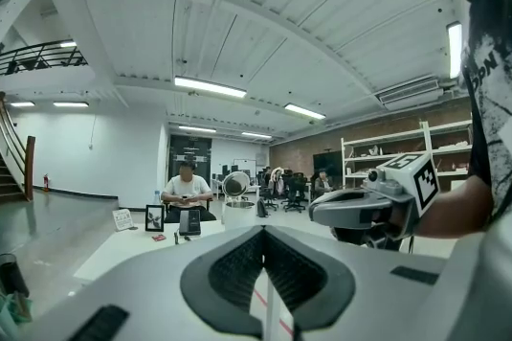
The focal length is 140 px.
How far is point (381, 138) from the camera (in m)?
2.74
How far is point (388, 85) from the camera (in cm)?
233.0
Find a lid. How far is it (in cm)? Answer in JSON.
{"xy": [235, 185], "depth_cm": 65.2}
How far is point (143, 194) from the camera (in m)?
3.02
